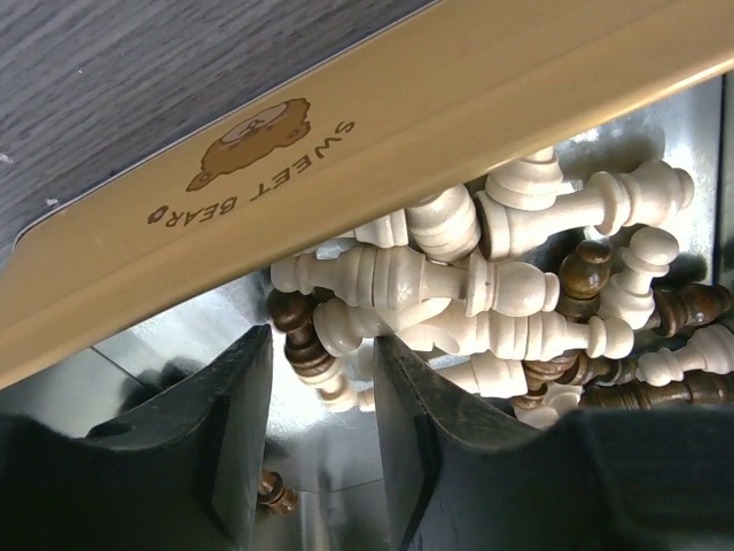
required lateral move for the dark brown chessman @ x=705, y=387: right
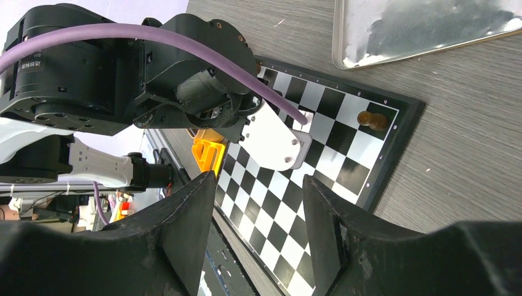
required lateral move for the dark brown chessman @ x=374, y=120: right
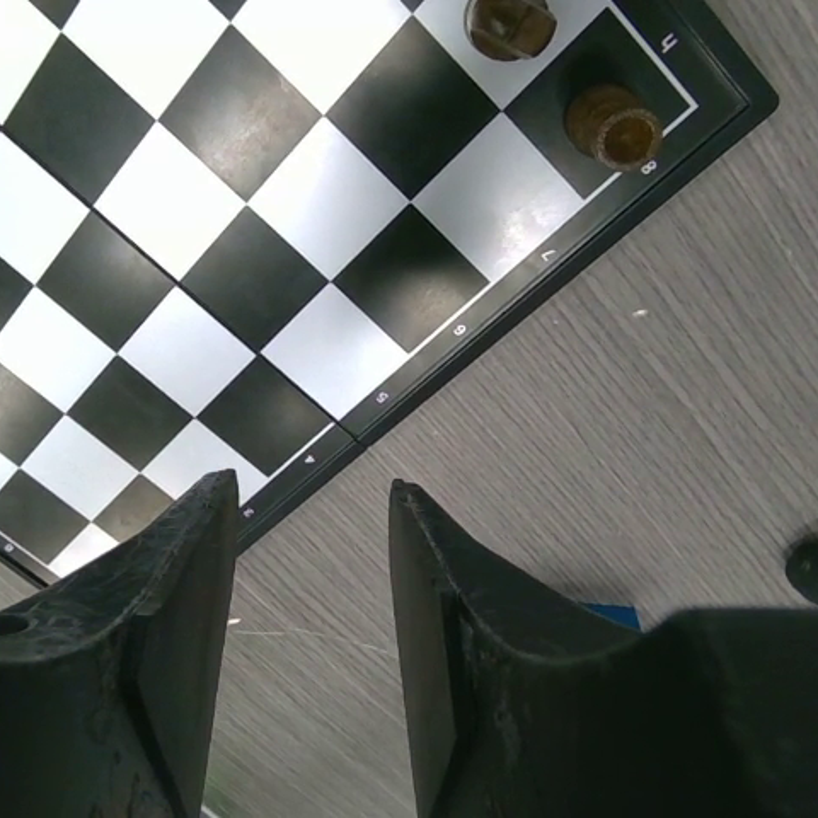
required lateral move for the board @ x=104, y=242: left
